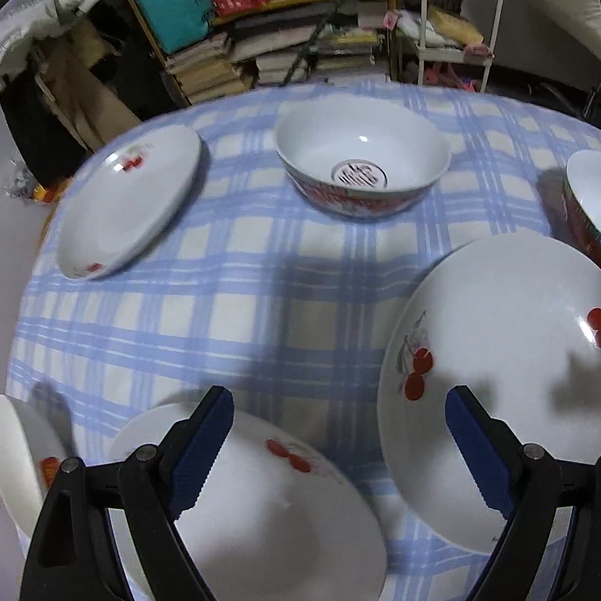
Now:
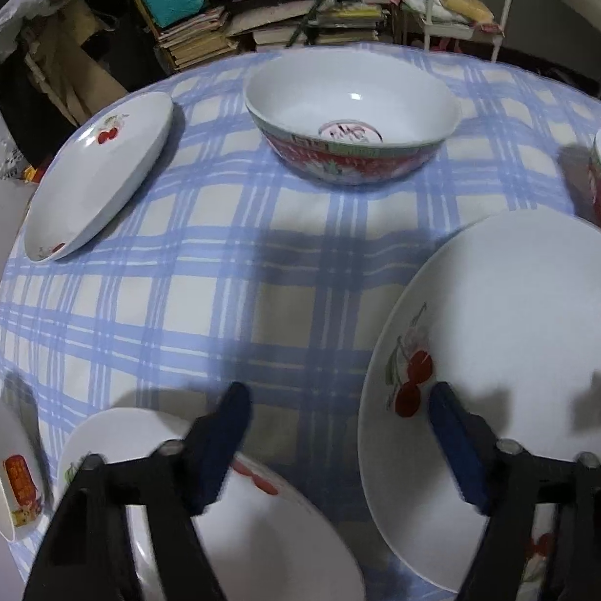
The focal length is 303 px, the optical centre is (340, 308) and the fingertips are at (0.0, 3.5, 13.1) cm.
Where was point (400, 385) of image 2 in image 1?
[408, 375]
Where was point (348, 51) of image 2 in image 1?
[355, 98]
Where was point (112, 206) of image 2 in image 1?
[151, 231]
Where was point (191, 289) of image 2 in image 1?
[233, 305]
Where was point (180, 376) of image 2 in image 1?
[225, 377]
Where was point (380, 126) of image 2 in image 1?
[384, 165]
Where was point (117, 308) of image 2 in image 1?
[160, 321]
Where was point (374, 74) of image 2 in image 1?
[378, 119]
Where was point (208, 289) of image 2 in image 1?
[249, 305]
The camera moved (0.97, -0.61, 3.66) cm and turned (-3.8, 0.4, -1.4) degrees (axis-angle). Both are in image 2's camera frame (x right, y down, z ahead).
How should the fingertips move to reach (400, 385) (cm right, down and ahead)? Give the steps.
In image 1: (408, 375)
Lens distortion: small
Without the rotation = (408, 375) rotated by (3.8, -0.4, 1.4) degrees = (404, 356)
Shift in y = 356 − 385 = -29 px
Pixels from centre = 356 − 308 = 48 px
Depth = (focal length × move down − pixels from centre × move ahead) ÷ shift = (303 × (-0.61) − 48 × 3.66) ÷ (-29) = (-184.83 − 175.68) ÷ (-29) = -360.51 ÷ (-29) = 12.4 cm
Right of the camera ≈ 2.6 cm
Down from the camera ≈ 3.3 cm
From the fingertips = (right, down, depth) − fingertips = (2.6, 3.3, 12.4) − (0.0, 3.5, 13.1) = (2.6, -0.2, -0.7) cm
Would the fingertips close on that exact spot? maybe
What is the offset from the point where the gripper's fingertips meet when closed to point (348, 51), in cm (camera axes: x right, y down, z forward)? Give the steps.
In image 1: (355, 98)
Lens distortion: too large to triangulate
Depth by eye ≈ 14.2 cm
Right of the camera ≈ 0.5 cm
Down from the camera ≈ -16.6 cm
From the fingertips = (right, down, depth) − fingertips = (0.5, -16.6, 14.2) − (0.0, 3.5, 13.1) = (0.5, -20.1, 1.1) cm
Would the fingertips close on that exact spot? no
